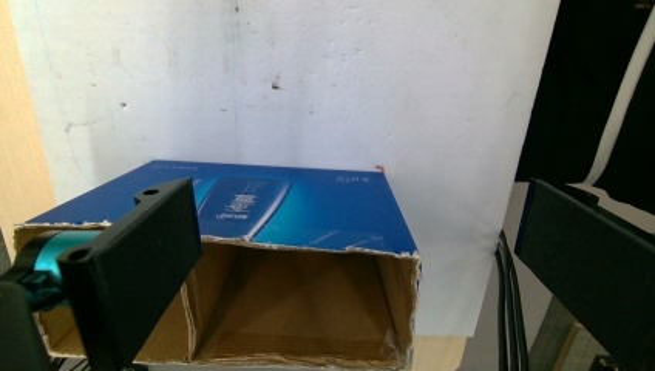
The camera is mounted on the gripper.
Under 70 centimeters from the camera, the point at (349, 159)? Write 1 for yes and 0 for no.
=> 1
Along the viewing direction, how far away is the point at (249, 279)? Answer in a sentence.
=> The camera depth at the point at (249, 279) is 32.7 centimeters.
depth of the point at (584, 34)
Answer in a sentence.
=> The depth of the point at (584, 34) is 37.6 centimeters.
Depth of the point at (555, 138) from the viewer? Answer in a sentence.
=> The range from the camera to the point at (555, 138) is 41.6 centimeters.
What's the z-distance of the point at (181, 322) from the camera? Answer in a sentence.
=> The estimated depth of the point at (181, 322) from the camera is 25.1 centimeters.
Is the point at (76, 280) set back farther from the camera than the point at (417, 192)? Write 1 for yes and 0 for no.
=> 0
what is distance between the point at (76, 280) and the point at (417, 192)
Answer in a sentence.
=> The direct distance between the point at (76, 280) and the point at (417, 192) works out to 34.0 centimeters.
